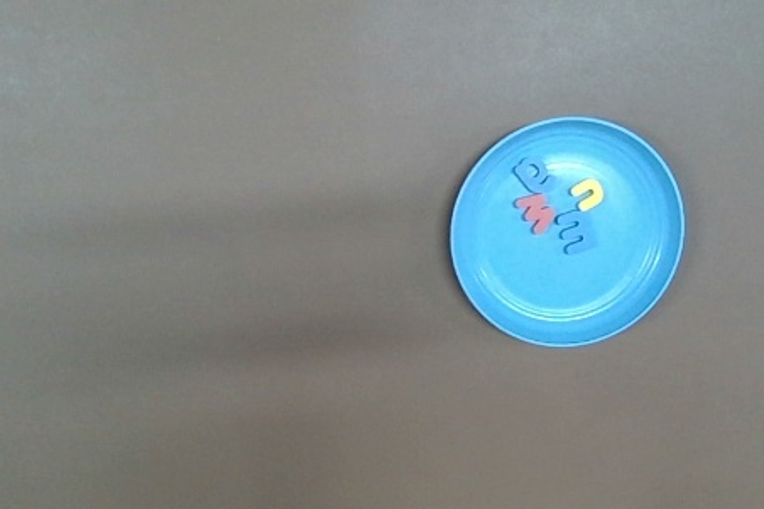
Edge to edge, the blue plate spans 0.196 metres.
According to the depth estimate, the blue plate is 0.567 metres from the camera.
